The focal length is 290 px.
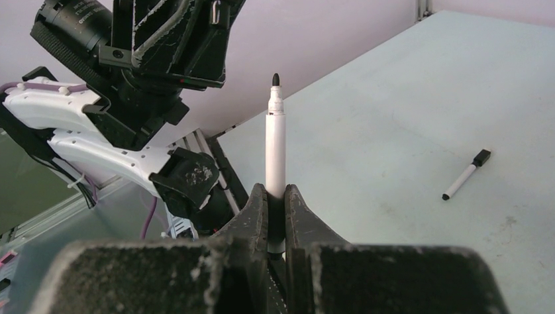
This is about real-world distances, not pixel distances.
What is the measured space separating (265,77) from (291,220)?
2.272 ft

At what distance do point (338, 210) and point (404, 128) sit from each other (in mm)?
204

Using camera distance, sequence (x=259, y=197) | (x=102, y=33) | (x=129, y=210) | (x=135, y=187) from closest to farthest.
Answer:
(x=259, y=197), (x=102, y=33), (x=129, y=210), (x=135, y=187)

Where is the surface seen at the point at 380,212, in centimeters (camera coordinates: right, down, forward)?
(15.1, 8.1, 41.6)

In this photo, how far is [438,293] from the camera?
1.22 inches

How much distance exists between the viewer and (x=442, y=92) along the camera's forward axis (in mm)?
548

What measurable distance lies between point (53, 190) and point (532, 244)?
92.6cm

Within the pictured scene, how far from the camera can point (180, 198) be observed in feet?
1.28

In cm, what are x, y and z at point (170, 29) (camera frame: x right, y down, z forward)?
(-5.4, -6.4, 14.4)

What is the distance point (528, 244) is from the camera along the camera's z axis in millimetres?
326

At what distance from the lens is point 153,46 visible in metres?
0.15

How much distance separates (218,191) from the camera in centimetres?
51.5

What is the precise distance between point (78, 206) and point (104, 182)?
0.07m

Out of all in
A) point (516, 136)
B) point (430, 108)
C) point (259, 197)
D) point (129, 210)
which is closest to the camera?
point (259, 197)

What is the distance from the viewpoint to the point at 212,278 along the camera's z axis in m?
0.04

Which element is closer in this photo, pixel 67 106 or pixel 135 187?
pixel 67 106

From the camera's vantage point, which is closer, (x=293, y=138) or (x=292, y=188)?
(x=292, y=188)

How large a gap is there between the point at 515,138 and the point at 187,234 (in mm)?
554

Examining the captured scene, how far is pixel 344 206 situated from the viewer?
0.44m

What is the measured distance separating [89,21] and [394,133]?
18.34 inches

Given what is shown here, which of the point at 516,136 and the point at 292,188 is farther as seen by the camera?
the point at 516,136

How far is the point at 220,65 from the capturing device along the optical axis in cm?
17.7

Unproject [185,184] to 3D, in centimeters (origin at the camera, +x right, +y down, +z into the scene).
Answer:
(-12.5, 3.8, 39.1)
